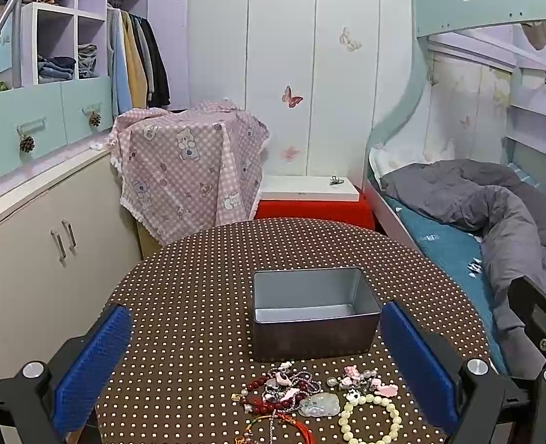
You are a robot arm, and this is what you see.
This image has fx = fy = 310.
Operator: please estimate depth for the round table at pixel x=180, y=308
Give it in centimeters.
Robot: Looks like 40.9 cm.
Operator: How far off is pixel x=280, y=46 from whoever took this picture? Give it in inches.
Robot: Somewhere near 62.6 in.
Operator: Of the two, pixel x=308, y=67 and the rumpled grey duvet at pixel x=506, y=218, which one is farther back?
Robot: Pixel x=308, y=67.
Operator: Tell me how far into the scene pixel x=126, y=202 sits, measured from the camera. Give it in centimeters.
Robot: The camera is 116.9 cm from pixel x=126, y=202.
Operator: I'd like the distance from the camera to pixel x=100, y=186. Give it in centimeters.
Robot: Pixel x=100, y=186 sits about 101.1 cm away.
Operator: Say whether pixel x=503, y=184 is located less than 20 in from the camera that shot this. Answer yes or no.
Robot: No
